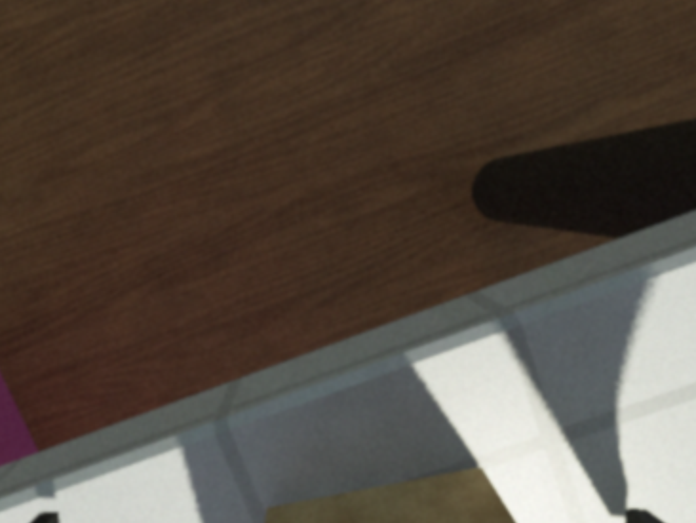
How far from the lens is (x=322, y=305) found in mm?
920

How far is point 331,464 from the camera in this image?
0.12m

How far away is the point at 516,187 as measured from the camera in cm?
72.3

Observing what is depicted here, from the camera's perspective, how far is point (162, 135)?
0.88 meters

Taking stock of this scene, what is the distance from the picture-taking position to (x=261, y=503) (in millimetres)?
115

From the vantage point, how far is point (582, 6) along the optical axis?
0.90m

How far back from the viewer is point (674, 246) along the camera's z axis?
4.81 inches

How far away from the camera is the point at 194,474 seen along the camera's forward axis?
114 millimetres

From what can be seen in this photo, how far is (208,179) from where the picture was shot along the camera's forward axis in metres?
0.89
